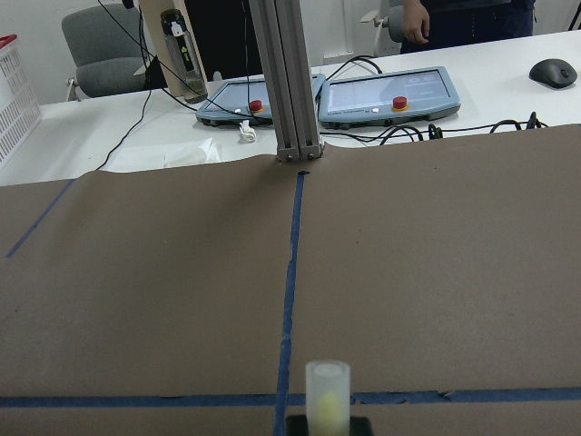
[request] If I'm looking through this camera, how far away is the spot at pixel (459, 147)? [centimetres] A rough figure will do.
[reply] Close to 60 centimetres.
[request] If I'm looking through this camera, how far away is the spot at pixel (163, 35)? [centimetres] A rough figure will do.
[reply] Close to 110 centimetres.
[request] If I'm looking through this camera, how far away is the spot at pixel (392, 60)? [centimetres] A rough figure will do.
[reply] Close to 120 centimetres.
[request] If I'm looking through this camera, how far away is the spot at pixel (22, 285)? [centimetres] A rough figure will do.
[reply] Close to 52 centimetres.
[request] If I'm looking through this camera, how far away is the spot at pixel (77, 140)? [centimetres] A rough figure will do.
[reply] Close to 112 centimetres.
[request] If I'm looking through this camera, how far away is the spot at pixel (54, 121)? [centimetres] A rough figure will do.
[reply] Close to 126 centimetres.
